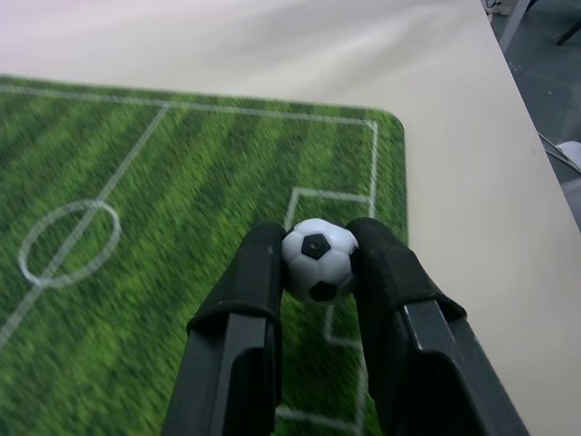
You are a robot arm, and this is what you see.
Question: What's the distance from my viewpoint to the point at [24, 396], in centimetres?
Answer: 10.5 cm

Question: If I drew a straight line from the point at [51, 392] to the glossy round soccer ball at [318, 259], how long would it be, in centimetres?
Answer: 9.1 cm

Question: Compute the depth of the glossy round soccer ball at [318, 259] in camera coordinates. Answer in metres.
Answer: 0.084 m

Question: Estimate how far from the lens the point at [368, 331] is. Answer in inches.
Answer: 2.9 in

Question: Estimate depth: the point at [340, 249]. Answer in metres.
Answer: 0.085 m

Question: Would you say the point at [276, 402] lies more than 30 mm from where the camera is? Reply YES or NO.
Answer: YES

